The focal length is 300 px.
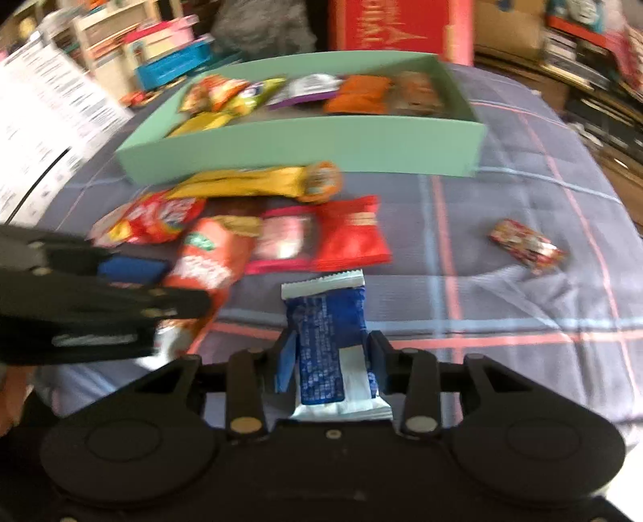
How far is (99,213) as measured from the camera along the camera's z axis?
0.287 metres

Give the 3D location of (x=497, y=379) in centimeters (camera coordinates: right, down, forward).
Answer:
(4.7, 3.2, 7.1)

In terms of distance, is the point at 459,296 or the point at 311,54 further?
the point at 311,54

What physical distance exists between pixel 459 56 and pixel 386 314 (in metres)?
0.671

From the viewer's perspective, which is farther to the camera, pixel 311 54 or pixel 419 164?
pixel 311 54

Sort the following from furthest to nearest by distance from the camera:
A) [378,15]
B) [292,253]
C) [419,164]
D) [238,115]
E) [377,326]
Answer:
[378,15]
[238,115]
[419,164]
[292,253]
[377,326]

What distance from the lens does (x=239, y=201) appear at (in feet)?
0.828

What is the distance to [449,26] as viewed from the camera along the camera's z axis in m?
0.481

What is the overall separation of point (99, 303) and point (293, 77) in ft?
1.434

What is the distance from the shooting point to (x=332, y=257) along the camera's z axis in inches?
7.74

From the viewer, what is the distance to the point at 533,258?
18.3cm

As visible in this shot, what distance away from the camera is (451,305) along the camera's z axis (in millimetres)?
177

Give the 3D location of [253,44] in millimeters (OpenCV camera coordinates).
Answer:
(-308, -861, 899)

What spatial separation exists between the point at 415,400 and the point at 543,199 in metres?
0.259

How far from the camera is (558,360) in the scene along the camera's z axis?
0.142 metres

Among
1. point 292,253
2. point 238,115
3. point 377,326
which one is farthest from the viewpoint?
point 238,115

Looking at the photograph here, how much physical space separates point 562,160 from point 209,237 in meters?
0.386

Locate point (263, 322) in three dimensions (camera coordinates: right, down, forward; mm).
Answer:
(-44, 37, 185)

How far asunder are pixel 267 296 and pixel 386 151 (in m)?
0.157

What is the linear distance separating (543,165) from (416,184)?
0.548ft

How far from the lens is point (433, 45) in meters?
0.524

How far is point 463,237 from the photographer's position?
8.25 inches

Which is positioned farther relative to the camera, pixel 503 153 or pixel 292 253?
pixel 503 153
